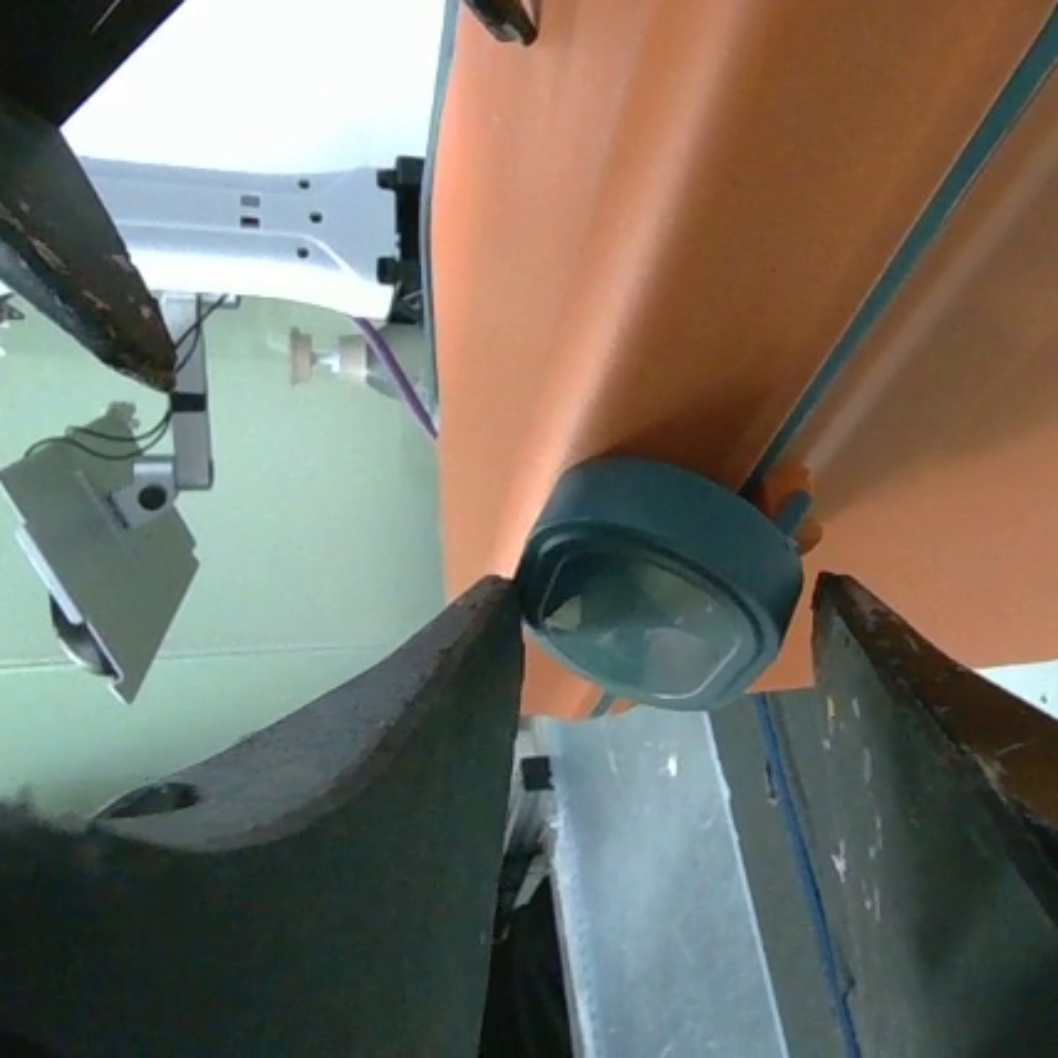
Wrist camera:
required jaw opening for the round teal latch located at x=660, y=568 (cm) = 3.4
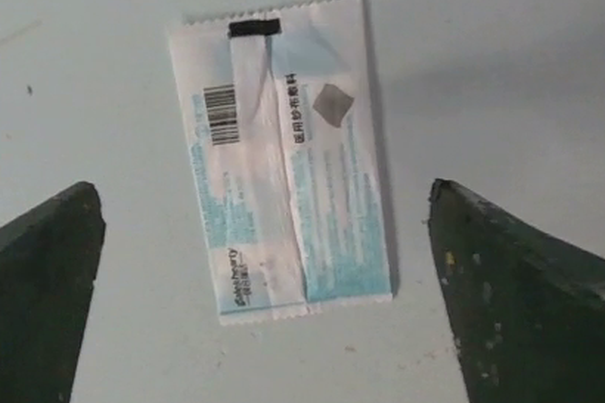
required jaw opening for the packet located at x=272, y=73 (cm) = 5.9
